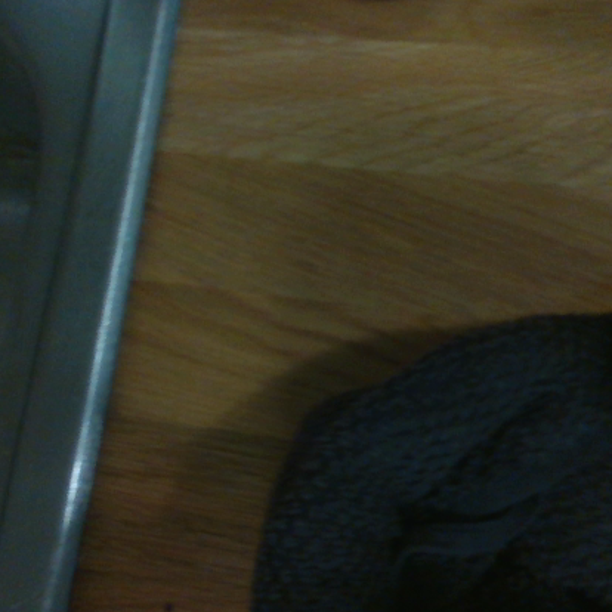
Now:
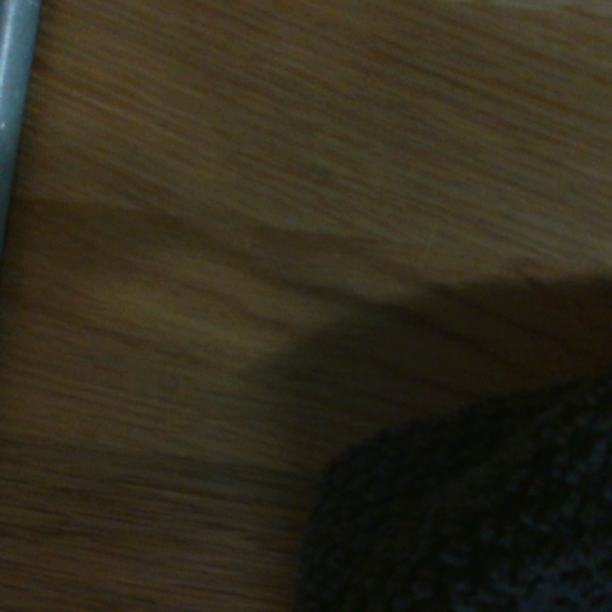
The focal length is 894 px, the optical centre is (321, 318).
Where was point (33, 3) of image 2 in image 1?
[148, 173]
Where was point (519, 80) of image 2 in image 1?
[423, 213]
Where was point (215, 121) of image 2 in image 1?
[249, 237]
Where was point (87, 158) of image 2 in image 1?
[175, 258]
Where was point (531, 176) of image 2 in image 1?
[430, 267]
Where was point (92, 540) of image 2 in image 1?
[172, 481]
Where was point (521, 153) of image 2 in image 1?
[424, 253]
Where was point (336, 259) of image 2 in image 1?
[317, 315]
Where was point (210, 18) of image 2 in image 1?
[247, 179]
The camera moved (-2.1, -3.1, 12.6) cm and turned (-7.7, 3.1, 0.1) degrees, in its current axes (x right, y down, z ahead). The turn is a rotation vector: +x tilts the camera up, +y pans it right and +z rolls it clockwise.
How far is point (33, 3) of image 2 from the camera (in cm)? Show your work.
In image 1: (148, 173)
Lens distortion: small
With the camera's turn undone = (148, 173) rotated by (7.7, -3.1, -0.1) degrees = (90, 44)
Disparity in x = 90 - 33 = 57 px
Pixels from centre = 90 - 321 = -231 px
Depth = (focal length * move right - pixels from centre * move ahead) / disparity = (894 * (-2.1) - (-231) * 12.6) / 57 = (-1877.4 - (-2910.6)) / 57 = 1033.2 / 57 = 18.1 cm
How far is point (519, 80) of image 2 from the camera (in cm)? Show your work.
In image 1: (423, 213)
Lens distortion: small
With the camera's turn undone = (423, 213) rotated by (7.7, -3.1, -0.1) degrees = (376, 89)
Disparity in x = 376 - 519 = -143 px
Pixels from centre = 376 - 321 = 55 px
Depth = (focal length * move right - pixels from centre * move ahead) / disparity = (894 * (-2.1) - 55 * 12.6) / (-143) = (-1877.4 - 693) / (-143) = -2570.4 / (-143) = 18.0 cm
